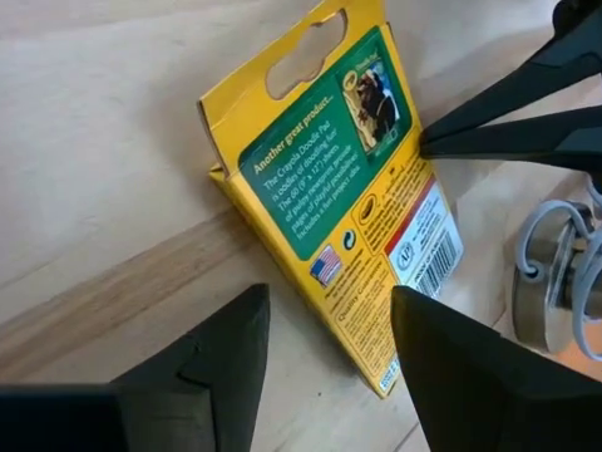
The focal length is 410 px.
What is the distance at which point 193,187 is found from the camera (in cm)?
9.0

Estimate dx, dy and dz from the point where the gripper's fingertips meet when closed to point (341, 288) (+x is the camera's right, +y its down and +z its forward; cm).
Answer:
(0.3, -0.3, 0.2)

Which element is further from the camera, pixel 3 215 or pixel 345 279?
pixel 345 279

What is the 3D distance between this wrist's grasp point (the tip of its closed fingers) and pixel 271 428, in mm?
43

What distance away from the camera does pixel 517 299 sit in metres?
0.234

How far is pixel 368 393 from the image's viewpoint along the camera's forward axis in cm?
14.9

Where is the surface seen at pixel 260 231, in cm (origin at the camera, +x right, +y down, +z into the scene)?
(-0.9, 0.1, 9.3)

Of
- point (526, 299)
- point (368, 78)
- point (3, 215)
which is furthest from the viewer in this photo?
point (526, 299)

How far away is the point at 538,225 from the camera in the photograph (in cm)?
22.4

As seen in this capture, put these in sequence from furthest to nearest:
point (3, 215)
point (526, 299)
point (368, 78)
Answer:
point (526, 299), point (368, 78), point (3, 215)

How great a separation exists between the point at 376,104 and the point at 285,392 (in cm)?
8.7

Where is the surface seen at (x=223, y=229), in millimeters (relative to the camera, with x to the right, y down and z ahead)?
(-19, 1, 97)

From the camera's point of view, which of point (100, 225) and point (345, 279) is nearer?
point (100, 225)

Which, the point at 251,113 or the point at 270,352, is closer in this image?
the point at 251,113

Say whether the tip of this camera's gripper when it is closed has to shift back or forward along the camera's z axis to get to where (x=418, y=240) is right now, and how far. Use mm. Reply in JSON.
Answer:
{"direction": "forward", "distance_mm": 28}

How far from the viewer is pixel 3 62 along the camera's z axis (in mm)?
64

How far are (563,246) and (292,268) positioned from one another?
195mm

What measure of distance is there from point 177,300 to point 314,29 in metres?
0.074

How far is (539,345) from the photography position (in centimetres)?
23.8

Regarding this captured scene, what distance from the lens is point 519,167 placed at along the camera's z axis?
216mm

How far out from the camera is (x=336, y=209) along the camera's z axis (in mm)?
107

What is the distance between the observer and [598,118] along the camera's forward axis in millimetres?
124

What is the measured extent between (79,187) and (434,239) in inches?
4.50

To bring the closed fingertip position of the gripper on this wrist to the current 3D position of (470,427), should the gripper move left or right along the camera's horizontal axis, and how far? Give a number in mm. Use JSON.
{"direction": "right", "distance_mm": 21}

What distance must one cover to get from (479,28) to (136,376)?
0.178 meters

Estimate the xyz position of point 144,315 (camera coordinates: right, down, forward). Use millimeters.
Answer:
(-34, 19, 86)
